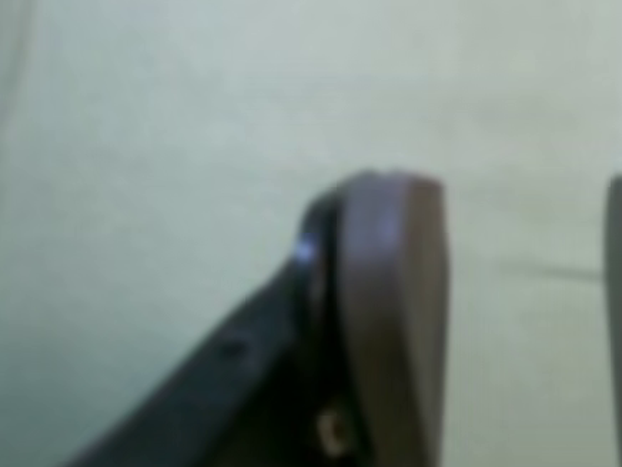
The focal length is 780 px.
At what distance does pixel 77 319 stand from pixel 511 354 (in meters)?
0.129

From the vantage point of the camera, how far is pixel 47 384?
25.1 centimetres

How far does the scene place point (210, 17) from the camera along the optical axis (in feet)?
0.917

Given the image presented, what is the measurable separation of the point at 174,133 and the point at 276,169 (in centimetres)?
3.5

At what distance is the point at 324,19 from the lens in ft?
0.885

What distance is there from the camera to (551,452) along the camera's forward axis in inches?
8.22

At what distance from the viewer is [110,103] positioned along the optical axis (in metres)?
0.277

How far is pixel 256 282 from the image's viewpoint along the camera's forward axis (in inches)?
9.68

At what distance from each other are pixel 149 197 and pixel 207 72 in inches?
1.77

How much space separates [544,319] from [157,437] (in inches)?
6.61

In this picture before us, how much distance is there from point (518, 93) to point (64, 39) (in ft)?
0.489

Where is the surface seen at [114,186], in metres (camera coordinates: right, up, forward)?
(-0.057, 0.014, 0.267)

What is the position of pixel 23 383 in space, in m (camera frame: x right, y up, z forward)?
(-0.080, -0.044, 0.253)

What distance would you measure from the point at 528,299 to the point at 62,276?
5.51 inches

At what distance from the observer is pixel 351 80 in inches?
10.25

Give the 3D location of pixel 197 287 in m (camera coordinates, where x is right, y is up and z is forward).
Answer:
(-0.031, -0.017, 0.250)

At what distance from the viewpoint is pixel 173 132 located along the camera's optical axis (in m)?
0.269

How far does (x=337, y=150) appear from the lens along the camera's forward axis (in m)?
0.253
